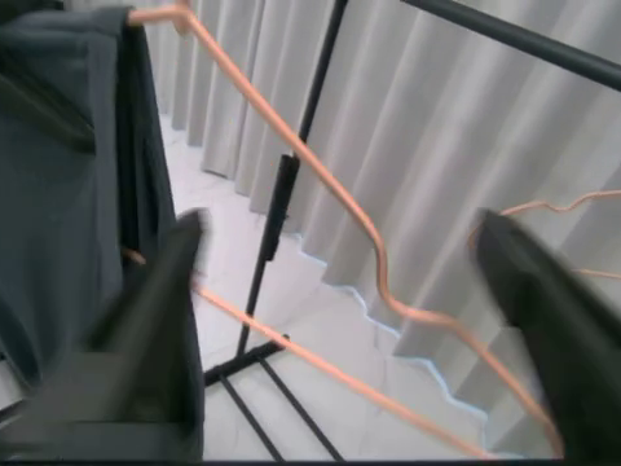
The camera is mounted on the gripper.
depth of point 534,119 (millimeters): 1050
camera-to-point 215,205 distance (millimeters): 1967
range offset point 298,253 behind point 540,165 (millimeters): 785
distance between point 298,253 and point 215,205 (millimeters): 465
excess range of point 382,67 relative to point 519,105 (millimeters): 274
